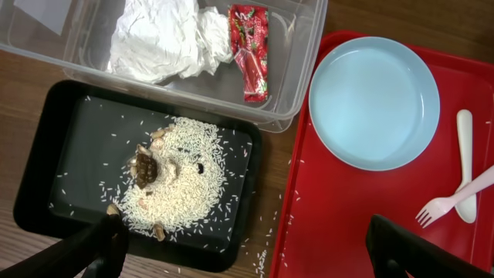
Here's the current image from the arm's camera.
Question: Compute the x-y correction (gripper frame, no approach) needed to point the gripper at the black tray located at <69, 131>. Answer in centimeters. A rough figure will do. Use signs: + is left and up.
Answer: [24, -7]

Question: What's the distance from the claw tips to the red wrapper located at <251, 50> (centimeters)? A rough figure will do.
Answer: 29

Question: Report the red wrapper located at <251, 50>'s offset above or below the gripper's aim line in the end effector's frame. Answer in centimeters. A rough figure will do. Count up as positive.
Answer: 3

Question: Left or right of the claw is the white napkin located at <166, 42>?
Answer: left

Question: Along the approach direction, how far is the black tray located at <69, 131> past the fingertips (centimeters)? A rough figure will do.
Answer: 23

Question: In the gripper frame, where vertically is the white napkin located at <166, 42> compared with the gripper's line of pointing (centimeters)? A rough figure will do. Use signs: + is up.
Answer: 4

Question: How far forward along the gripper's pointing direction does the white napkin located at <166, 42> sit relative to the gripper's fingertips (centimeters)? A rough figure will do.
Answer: 28

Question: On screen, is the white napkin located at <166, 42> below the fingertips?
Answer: no

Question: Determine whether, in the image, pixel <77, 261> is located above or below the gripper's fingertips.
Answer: below

